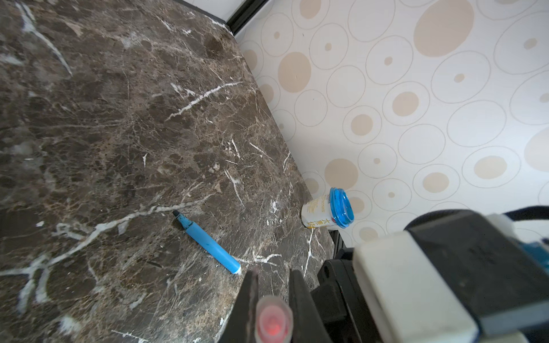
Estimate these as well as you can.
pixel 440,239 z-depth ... 63 mm.
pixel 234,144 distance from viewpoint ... 384 mm.
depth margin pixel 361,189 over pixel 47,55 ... 432 mm.
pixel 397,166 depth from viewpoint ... 561 mm.
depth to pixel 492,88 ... 433 mm.
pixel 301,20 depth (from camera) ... 535 mm.
